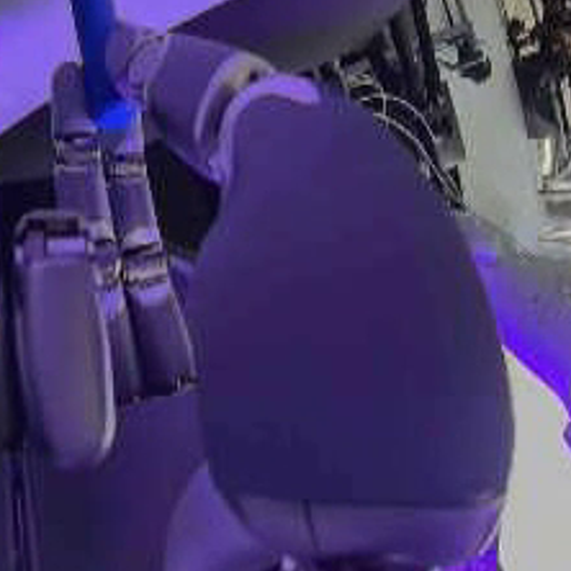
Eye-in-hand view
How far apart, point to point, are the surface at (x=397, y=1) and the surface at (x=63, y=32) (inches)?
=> 16.2 inches
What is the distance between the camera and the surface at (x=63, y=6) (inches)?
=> 4.1 inches
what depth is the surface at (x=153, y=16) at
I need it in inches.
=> 6.4 inches
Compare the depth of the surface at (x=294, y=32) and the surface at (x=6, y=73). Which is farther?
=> The surface at (x=294, y=32)
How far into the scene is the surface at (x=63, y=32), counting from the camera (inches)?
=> 4.9 inches
